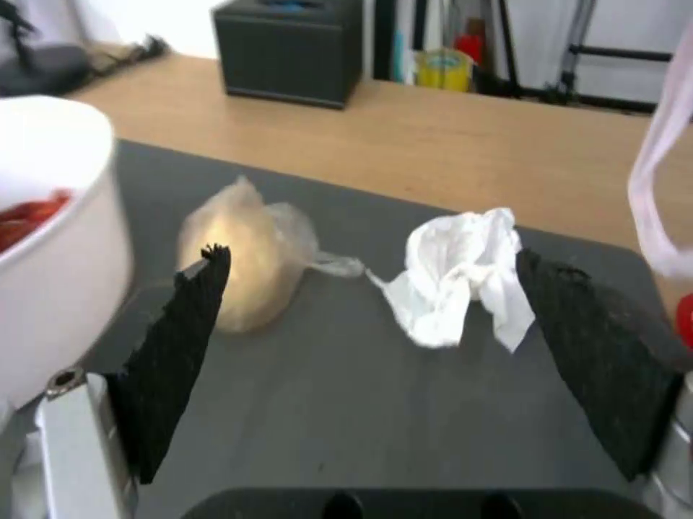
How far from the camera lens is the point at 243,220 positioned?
254mm

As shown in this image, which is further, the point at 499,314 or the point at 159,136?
the point at 159,136

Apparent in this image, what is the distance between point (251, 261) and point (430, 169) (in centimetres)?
24.4

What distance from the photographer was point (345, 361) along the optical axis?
0.811 feet

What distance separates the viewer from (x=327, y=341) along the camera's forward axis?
25.6cm

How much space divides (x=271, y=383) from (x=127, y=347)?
0.550ft

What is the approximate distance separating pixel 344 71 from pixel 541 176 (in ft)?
0.908

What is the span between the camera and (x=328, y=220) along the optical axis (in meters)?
0.348

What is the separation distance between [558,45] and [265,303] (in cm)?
285.0

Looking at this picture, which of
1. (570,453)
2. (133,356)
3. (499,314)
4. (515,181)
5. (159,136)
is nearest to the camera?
(133,356)

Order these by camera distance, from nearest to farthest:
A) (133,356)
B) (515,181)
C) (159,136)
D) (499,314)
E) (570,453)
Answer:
(133,356), (570,453), (499,314), (515,181), (159,136)

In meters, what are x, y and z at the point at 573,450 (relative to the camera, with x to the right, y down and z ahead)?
(0.137, 0.087, 0.214)

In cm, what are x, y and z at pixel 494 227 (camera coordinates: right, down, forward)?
(11.7, -2.0, 28.4)

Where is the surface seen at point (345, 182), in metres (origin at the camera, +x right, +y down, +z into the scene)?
(-0.004, -0.066, 0.396)

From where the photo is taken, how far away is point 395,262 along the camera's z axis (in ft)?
1.014

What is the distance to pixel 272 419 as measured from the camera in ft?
0.727

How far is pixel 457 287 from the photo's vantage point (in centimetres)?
24.8

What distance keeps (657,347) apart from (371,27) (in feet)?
2.113

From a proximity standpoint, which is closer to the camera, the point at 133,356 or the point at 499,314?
the point at 133,356

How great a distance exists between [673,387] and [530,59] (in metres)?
2.973

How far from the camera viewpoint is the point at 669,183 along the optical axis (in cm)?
39.3

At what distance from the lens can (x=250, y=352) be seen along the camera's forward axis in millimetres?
249

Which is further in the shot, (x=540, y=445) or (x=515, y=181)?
(x=515, y=181)
